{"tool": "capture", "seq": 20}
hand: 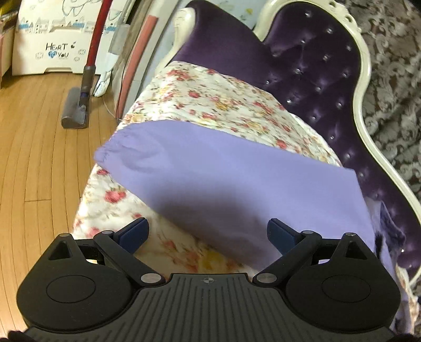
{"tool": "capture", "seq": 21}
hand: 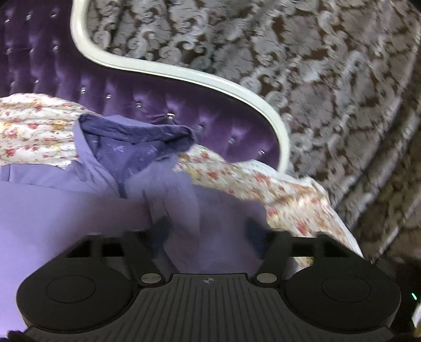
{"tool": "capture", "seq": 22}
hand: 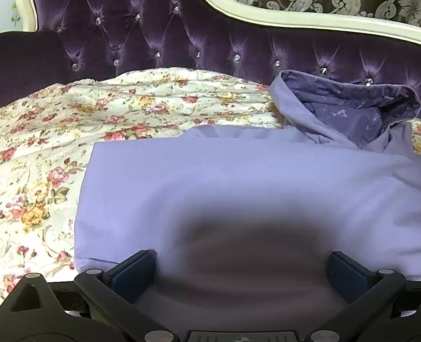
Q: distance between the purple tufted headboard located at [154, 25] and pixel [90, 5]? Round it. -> About 0.18 m
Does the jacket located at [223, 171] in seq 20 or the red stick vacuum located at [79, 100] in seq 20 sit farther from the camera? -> The red stick vacuum
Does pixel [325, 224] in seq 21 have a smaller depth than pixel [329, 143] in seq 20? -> Yep
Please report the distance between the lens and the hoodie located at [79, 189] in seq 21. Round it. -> About 0.21 m
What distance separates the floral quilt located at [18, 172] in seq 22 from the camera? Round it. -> About 0.24 m
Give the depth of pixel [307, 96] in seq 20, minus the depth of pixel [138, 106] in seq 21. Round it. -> 0.11 m
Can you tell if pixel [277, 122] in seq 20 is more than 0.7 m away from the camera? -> Nope
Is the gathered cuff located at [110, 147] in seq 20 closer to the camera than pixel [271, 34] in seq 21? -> Yep
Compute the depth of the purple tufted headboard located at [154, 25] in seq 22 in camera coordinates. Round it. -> About 0.60 m
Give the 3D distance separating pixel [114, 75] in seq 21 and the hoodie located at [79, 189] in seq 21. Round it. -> About 0.41 m
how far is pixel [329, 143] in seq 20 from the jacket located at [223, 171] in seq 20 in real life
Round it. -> About 0.62 m
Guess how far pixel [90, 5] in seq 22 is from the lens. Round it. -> About 0.56 m
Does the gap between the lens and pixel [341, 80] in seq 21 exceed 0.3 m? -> Yep
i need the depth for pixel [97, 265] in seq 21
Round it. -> About 0.06 m
